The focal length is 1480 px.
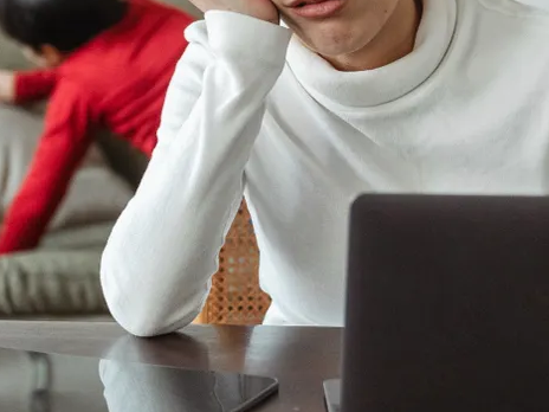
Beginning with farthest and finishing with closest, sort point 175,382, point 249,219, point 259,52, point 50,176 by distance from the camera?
point 50,176, point 249,219, point 259,52, point 175,382

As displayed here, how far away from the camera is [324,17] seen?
1.36 meters

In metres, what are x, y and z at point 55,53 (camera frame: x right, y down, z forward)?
(-0.43, -0.30, 2.91)

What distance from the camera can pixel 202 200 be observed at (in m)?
1.30

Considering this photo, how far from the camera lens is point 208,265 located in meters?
1.32

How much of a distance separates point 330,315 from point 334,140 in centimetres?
17

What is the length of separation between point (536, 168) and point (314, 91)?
226 millimetres

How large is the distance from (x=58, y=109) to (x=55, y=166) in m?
0.11

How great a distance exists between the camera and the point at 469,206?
2.88ft

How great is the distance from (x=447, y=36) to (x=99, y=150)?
5.97 ft

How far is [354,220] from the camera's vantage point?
878mm

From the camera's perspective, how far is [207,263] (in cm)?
132

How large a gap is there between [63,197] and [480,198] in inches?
78.6

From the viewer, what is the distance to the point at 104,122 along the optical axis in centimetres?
282

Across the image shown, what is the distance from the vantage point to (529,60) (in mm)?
1409

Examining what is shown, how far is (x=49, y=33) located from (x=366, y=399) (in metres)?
2.02

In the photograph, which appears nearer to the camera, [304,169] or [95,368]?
[95,368]

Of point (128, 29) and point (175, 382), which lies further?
point (128, 29)

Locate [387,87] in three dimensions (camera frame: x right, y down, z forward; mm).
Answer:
(107, -113, 1398)

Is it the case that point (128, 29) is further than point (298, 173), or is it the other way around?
point (128, 29)

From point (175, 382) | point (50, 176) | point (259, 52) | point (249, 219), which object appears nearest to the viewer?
point (175, 382)

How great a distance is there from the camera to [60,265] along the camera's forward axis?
2.70m

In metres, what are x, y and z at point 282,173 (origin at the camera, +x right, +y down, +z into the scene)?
(0.01, -0.03, 1.44)
